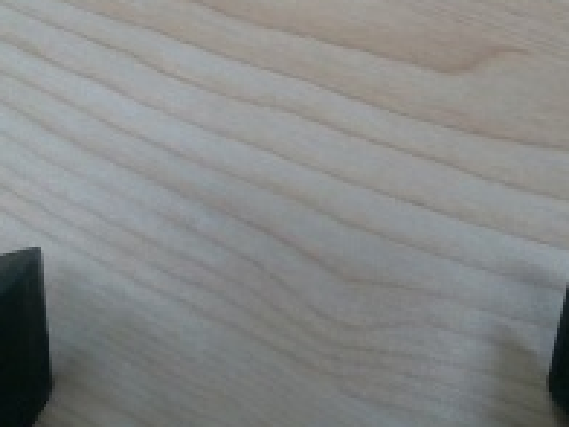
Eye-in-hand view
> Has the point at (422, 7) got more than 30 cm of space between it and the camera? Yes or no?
No
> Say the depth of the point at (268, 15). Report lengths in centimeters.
It's about 14.2 cm away.
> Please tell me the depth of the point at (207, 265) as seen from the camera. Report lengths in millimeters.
It's 109 mm away.
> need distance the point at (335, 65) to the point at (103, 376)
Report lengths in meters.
roughly 0.079 m
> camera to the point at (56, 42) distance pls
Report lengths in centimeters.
13.5 cm, roughly.
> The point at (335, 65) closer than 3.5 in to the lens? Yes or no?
No
